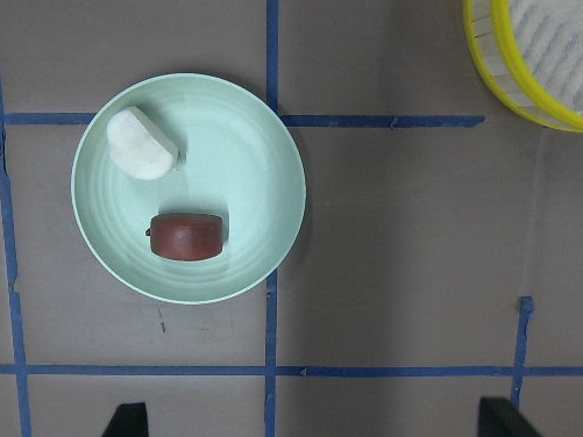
What distance separates pixel (x=297, y=37) from the camera?
About 463 mm.
Where in the image do you see a brown bun, and how far from the camera (in mm)? Not visible? Then just say "not visible".
(x=186, y=237), 456 mm
